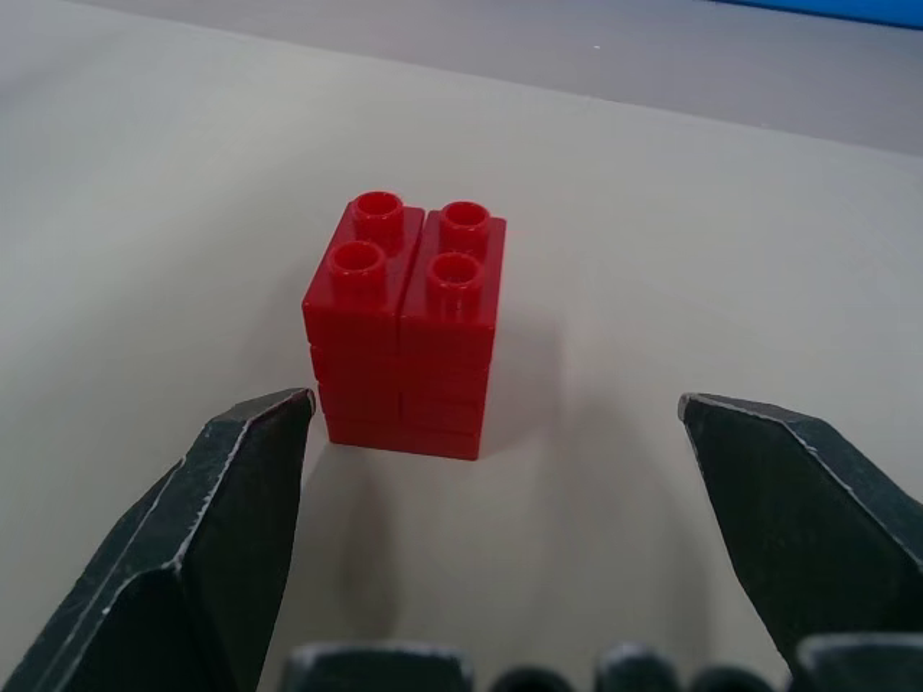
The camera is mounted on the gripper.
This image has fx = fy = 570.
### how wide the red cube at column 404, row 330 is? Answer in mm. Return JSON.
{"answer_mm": 31}

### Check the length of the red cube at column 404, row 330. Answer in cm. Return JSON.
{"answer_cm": 4.8}

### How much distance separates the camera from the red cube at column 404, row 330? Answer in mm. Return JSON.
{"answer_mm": 93}

